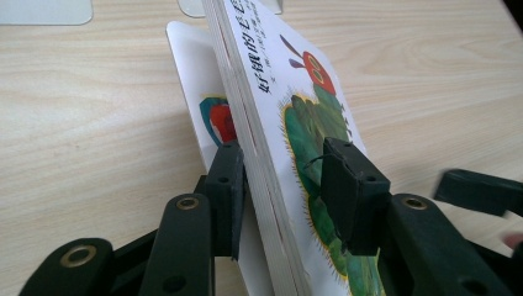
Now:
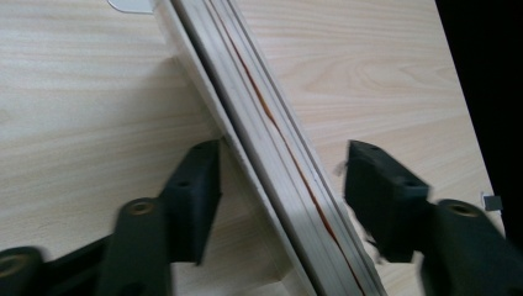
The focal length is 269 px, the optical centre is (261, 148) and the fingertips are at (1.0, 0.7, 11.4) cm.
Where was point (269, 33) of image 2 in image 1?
[321, 24]
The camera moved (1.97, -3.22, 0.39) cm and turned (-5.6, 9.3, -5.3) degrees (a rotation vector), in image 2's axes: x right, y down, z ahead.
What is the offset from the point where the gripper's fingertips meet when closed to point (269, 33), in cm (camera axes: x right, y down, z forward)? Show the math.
Same point in image 1: (321, 24)
Lens distortion: small
Without the rotation = (321, 24) rotated by (5.6, -9.3, 5.3) degrees = (291, -1)
Disparity in y = -1 - 33 = -34 px
Pixels from centre = -1 - 148 = -149 px
Depth = (focal length × move down - pixels from centre × move ahead) / disparity = (269 × (-3.22) - (-149) × 0.39) / (-34) = (-866.18 - (-58.11)) / (-34) = -808.07 / (-34) = 23.8 cm
Right of the camera = (x - centre x) × depth / focal length = (269 - 261) × 23.8 / 269 = 0.7 cm
Down from the camera = (y - centre y) × depth / focal length = (33 - 148) × 23.8 / 269 = -10.2 cm
Offset = (right, down, depth) - fingertips = (0.7, -10.2, 23.8) - (1.0, 0.7, 11.4) = (-0.3, -10.9, 12.4) cm
Would closing now pinch that exact spot? no
